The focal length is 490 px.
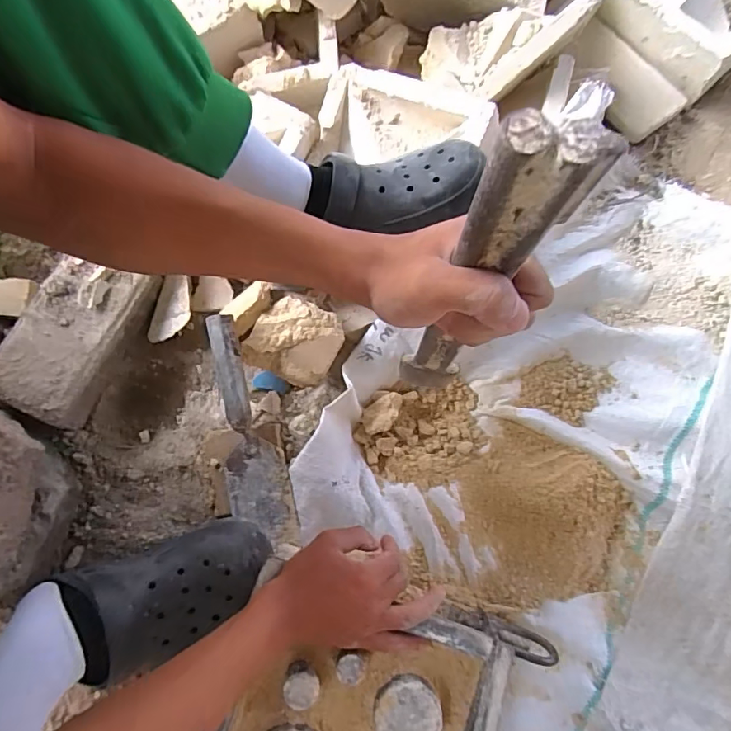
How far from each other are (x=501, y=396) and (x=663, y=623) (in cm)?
30.3

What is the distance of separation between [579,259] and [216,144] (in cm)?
46.8

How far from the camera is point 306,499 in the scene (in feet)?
1.804

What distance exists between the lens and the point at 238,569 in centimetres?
47.2

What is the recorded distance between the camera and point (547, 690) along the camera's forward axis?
1.726 feet

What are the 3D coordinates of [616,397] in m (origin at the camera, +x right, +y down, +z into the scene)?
(0.317, 0.040, 0.616)

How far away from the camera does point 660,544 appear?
0.560 metres

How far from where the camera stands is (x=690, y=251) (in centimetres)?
65.7

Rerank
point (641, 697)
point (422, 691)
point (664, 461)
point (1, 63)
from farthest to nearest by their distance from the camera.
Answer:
1. point (664, 461)
2. point (641, 697)
3. point (422, 691)
4. point (1, 63)

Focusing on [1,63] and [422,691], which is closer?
[1,63]

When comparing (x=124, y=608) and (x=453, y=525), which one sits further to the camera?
(x=453, y=525)

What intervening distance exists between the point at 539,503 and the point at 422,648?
8.20 inches

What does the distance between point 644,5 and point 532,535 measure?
720 mm

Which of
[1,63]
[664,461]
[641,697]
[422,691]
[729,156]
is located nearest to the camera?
[1,63]

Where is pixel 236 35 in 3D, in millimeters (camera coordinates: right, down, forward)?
(-165, -421, 623)

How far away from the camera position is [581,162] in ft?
0.472

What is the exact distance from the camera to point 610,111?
0.696 meters

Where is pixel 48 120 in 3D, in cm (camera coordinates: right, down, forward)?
(-18.8, -14.6, 29.0)

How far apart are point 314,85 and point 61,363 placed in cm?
45.5

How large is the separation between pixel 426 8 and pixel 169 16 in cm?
45.8

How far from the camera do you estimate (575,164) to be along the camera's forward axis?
0.472ft

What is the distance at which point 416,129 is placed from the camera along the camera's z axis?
1.918 ft
